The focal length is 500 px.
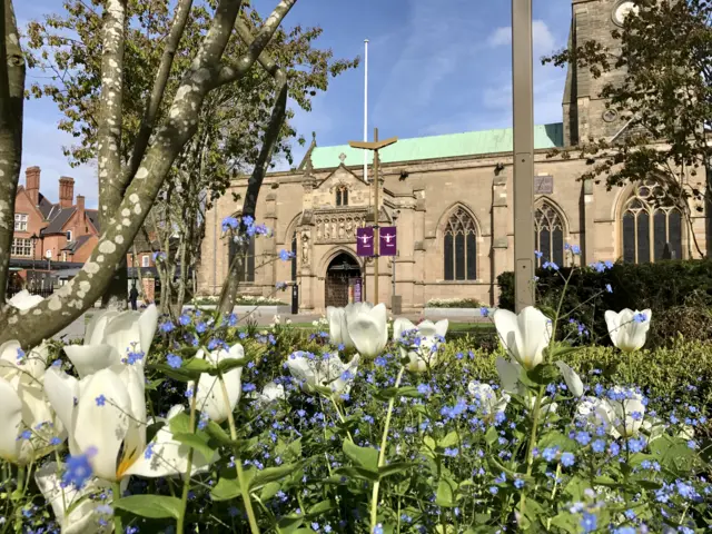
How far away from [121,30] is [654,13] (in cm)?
1130

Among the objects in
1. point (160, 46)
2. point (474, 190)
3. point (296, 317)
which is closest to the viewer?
point (160, 46)

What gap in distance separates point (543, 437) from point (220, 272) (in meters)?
36.0

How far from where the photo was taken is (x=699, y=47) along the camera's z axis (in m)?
10.2

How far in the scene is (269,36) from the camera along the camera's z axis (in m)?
3.15

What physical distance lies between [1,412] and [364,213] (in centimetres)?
2874

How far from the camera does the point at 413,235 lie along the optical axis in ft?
101

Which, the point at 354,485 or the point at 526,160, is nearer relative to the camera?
the point at 354,485

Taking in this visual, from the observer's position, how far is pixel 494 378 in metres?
3.53

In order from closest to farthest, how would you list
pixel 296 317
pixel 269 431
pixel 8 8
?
pixel 269 431 < pixel 8 8 < pixel 296 317

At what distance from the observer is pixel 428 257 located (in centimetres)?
3203

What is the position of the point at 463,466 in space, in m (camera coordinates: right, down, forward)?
(0.34, 0.63, 1.59)

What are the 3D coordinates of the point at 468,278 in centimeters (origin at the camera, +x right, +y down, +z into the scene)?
(707, 73, 3133)

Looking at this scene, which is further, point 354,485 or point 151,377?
point 151,377

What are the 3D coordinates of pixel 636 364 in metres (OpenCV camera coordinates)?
(2.12, 0.74, 3.78)

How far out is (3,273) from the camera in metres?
2.23

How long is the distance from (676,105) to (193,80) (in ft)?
34.9

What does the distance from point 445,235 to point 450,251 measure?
1130mm

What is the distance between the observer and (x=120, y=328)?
1110 mm

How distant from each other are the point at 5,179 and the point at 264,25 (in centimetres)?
182

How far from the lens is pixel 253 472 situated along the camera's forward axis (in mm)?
1073

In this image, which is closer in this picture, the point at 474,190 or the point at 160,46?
the point at 160,46

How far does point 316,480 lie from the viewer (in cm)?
159
